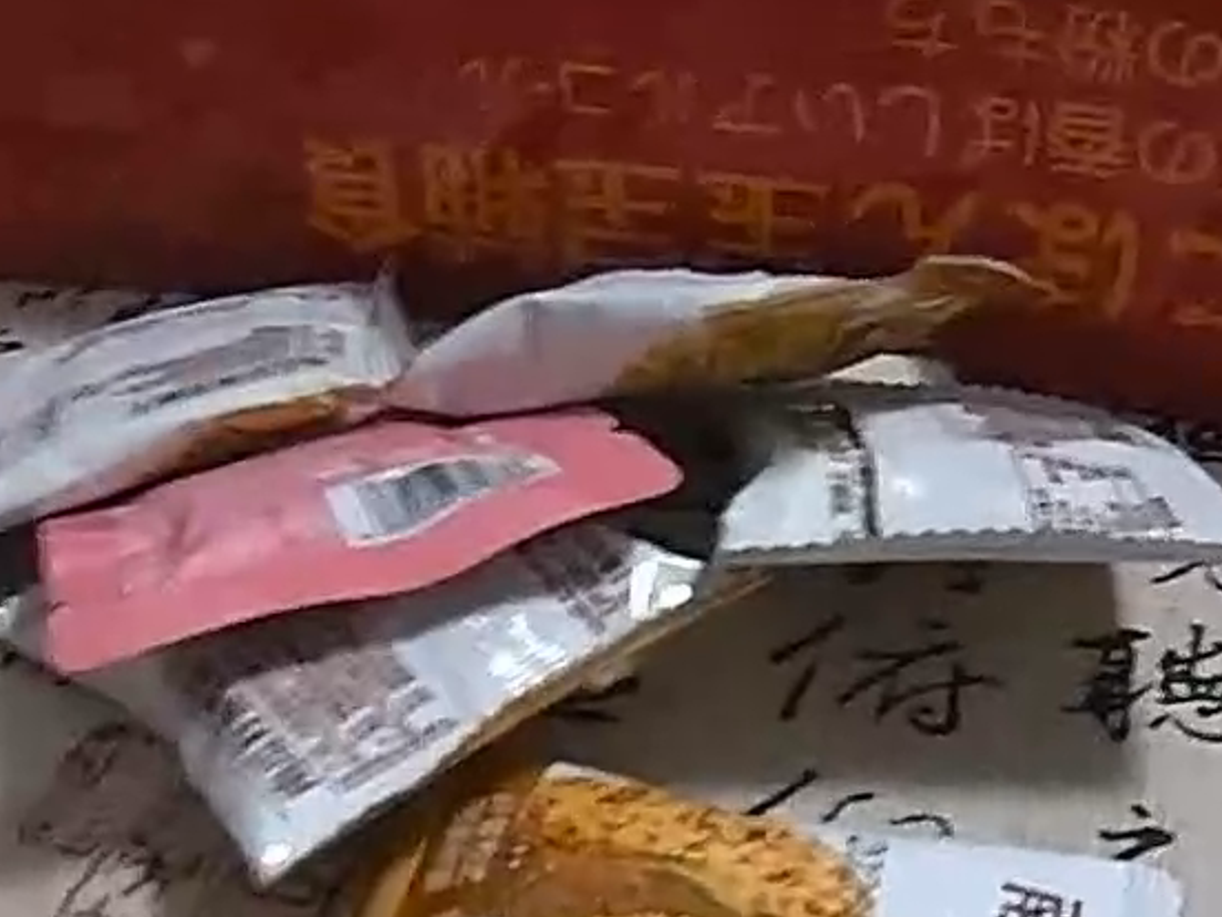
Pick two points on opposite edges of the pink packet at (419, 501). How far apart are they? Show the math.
Physical size ~ 7.0 cm
Endpoints: (44, 595), (652, 443)
Apparent size = sqrt((652 - 44)**2 + (595 - 443)**2) = 627 px
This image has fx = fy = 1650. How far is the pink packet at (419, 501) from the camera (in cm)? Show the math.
Distance from the camera = focal length * physical size / apparent size = 1650 * 7.0 / 627 = 18.4 cm
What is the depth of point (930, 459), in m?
0.19
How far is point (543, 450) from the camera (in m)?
0.19
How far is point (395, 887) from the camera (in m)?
0.16
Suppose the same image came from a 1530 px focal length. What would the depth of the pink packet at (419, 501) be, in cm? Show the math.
Distance from the camera = focal length * physical size / apparent size = 1530 * 7.0 / 627 = 17.1 cm
